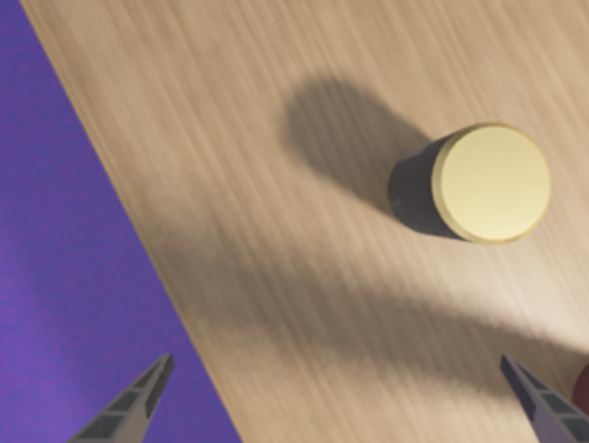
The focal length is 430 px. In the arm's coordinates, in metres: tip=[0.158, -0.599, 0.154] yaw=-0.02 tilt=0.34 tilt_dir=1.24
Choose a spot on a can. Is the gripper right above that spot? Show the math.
Can: pixel (473, 185)
Where the gripper would land: (299, 270)
Offset right in the picture ≈ 0.095 m
Offset up in the picture ≈ 0.063 m
Picture right, in the arm's axes = (cos(yaw), sin(yaw)) = (cos(-0.02), sin(-0.02)) = (1.000, -0.020)
Picture up, in the arm's axes = (-sin(yaw), cos(yaw)) = (0.020, 1.000)
Move = offset right × picture right + offset up × picture up = 0.095 × (1.000, -0.020) + 0.063 × (0.020, 1.000) = (0.096, 0.061) m
Goal = tip + move = (0.158, -0.599) + (0.096, 0.061) = (0.254, -0.538) m
Distance to move = √(0.096² + 0.061²) = 0.114 m
Lined up (within 0.02 m)? 0.114 ≥ 0.02, so no
